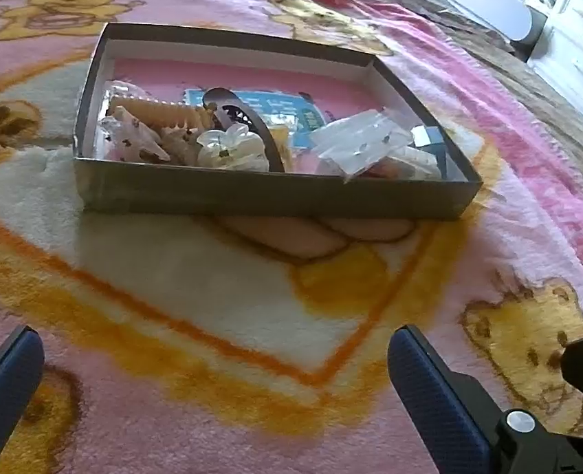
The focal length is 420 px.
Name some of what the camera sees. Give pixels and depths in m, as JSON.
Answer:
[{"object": "shallow grey cardboard box", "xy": [269, 195], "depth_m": 0.263}, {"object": "pink bear-pattern blanket", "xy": [144, 299], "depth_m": 0.207}]

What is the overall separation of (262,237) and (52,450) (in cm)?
17.4

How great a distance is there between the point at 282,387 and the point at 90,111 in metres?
0.229

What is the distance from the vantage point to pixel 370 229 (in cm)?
30.3

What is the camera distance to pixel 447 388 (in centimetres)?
9.0

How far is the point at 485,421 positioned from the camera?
3.03 inches

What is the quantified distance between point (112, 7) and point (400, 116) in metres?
0.393

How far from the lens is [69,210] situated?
0.764ft

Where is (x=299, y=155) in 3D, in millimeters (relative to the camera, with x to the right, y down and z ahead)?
(7, -65, 333)

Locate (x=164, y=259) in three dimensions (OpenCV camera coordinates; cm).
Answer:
(-7.1, 1.3, 23.1)

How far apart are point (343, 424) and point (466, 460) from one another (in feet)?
0.402

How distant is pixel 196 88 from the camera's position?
0.363 metres

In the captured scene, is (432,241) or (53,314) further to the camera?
(432,241)

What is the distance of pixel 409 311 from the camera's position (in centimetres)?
25.7

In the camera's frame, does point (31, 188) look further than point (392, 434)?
Yes

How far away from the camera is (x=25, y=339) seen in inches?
3.58

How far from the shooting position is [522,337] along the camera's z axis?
0.875 ft
